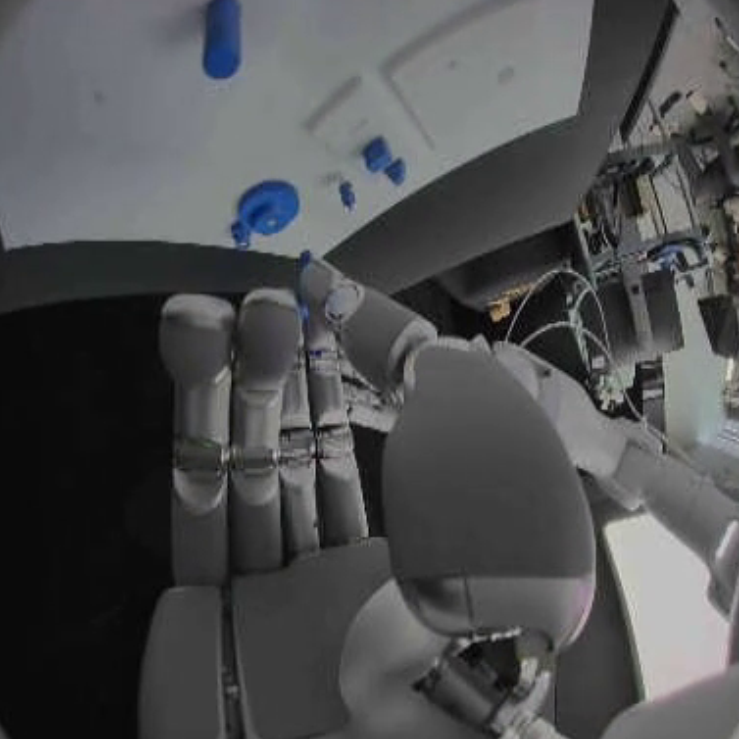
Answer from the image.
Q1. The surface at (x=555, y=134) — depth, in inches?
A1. approx. 8.7 in

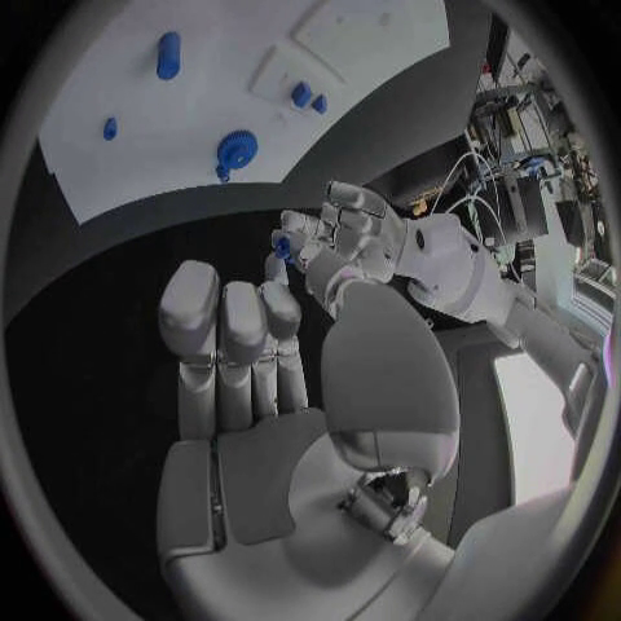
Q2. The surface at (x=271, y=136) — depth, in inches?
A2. approx. 8.5 in

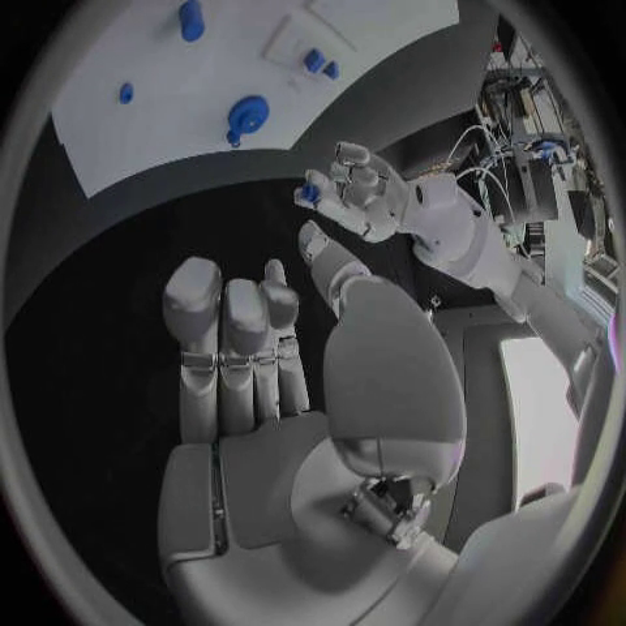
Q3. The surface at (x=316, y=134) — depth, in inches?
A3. approx. 13.1 in

